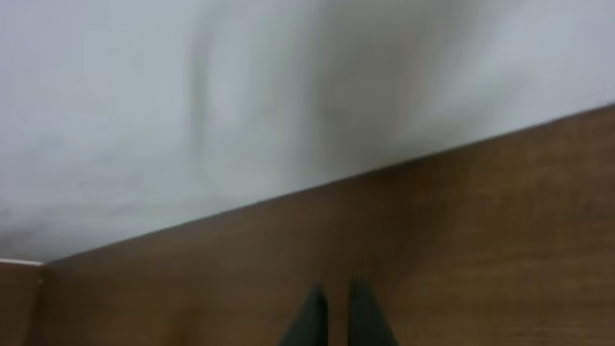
> Tell me if the spot at pixel 359,69 is nearer to the camera than 50cm. Yes or no?
yes
> Report the depth value at the spot at pixel 44,231.
60cm
> I'm trying to tell which is farther from the camera, the spot at pixel 477,331 or the spot at pixel 355,53.
the spot at pixel 477,331
> Depth of the spot at pixel 510,243 from the viewer?
23cm
